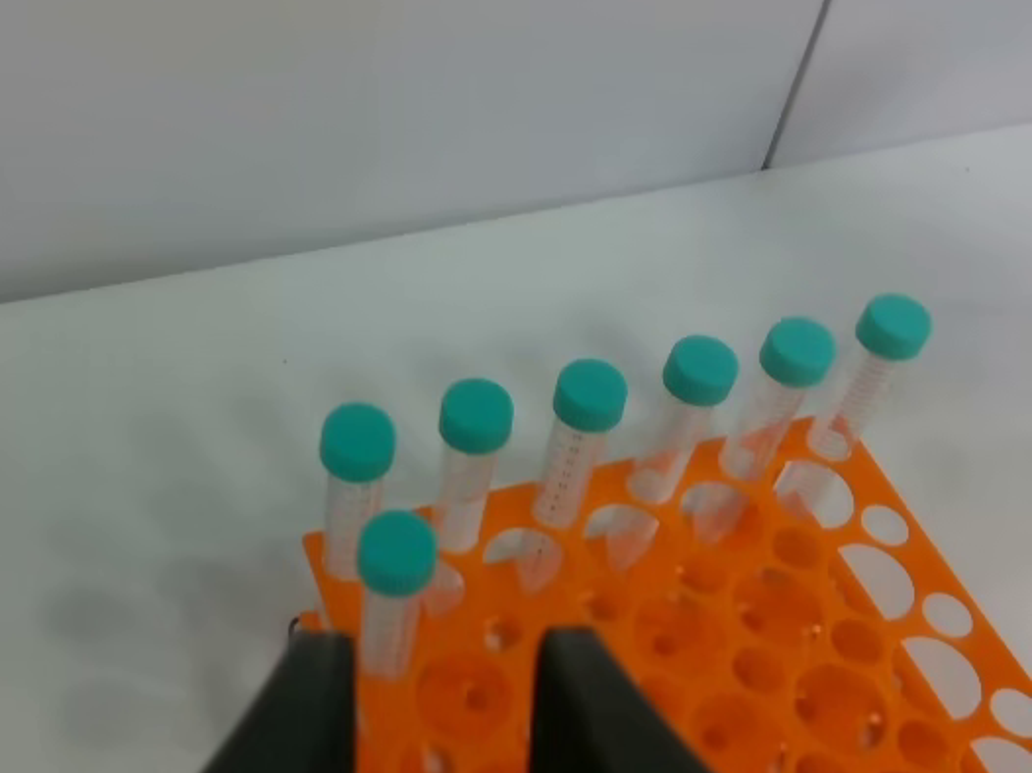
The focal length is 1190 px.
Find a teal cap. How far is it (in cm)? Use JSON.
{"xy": [895, 328], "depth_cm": 37.6}
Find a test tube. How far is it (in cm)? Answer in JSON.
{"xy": [358, 436], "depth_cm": 32.6}
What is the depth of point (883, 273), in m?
0.57
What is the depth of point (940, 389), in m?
0.53
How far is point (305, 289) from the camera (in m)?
0.53
